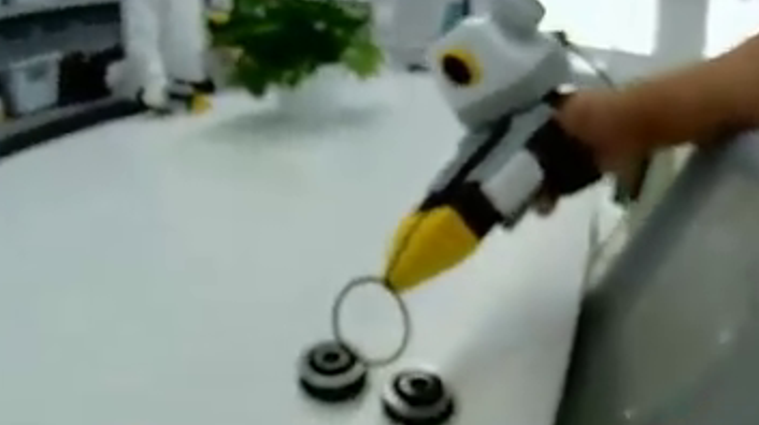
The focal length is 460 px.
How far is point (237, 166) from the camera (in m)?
0.689
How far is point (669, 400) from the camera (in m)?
0.223
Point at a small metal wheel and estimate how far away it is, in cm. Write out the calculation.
Pixel: (334, 376)
Endpoints: (299, 371), (366, 371)
Apparent span = 366 − 299 = 67 px
Physical span ≈ 4.0 cm
Depth = focal length × physical span ÷ apparent span = 460 × 4.0 ÷ 67 = 27.5 cm
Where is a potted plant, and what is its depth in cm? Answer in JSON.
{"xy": [284, 39], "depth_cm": 83.2}
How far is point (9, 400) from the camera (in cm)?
23.8
